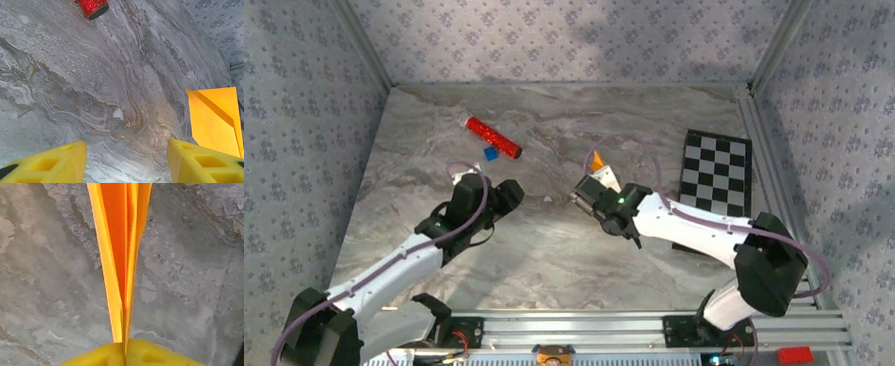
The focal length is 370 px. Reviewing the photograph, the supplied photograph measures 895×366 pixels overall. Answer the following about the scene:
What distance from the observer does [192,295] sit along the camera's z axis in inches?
9.46

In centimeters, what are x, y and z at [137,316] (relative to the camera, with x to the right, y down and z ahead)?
(0.9, 2.4, 22.3)

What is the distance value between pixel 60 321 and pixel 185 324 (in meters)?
0.082

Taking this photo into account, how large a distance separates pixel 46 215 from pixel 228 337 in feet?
0.485

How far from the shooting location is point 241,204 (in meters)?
0.255

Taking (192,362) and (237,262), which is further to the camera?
(237,262)

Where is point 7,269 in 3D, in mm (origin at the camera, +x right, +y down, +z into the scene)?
(-58, -3, 187)

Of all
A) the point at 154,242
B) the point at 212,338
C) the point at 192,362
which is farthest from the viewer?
the point at 212,338

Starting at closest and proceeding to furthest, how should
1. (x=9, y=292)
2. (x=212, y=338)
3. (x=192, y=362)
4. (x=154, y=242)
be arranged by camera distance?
(x=192, y=362) → (x=9, y=292) → (x=154, y=242) → (x=212, y=338)

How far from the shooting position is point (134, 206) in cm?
7.9

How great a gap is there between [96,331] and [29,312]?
0.130 feet

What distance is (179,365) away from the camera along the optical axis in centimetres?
8.0

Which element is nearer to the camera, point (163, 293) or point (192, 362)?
point (192, 362)

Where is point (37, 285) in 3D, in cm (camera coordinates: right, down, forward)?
(-4.4, 0.5, 19.4)

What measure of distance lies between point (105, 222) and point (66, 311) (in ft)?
0.421

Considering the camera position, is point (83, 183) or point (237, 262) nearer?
point (83, 183)

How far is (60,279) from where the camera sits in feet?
0.654

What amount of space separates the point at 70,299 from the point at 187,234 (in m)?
0.087

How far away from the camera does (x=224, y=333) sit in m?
0.254

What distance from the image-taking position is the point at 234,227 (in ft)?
0.832

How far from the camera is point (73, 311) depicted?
0.670ft

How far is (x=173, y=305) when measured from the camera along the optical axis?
234 millimetres

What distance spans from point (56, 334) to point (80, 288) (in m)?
0.027
